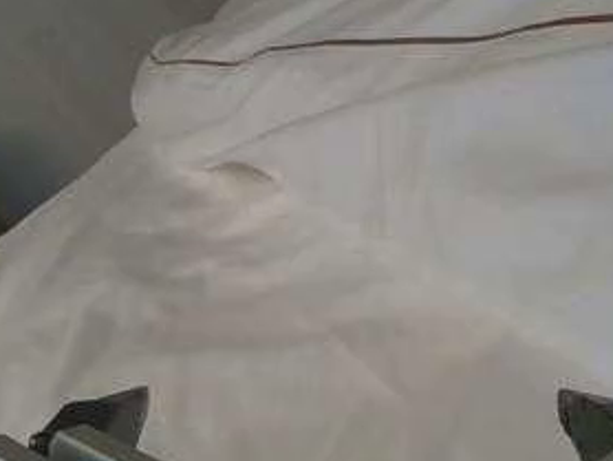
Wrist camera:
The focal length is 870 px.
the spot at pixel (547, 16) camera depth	43.9 cm
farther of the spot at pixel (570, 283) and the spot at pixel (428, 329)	the spot at pixel (428, 329)
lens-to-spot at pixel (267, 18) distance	88.3 cm
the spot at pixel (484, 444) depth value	33.7 cm
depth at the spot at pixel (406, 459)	36.3 cm
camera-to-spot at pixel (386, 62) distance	56.3 cm
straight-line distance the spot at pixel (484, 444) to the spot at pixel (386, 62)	29.8 cm
